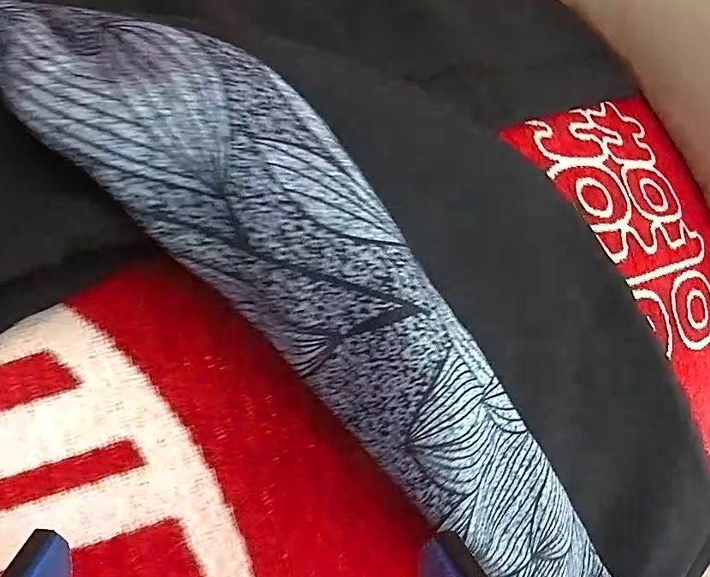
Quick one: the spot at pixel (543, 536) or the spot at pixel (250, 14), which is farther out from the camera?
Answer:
the spot at pixel (250, 14)
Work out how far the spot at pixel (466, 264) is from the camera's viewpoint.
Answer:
176 mm
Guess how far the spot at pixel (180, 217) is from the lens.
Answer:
143 mm
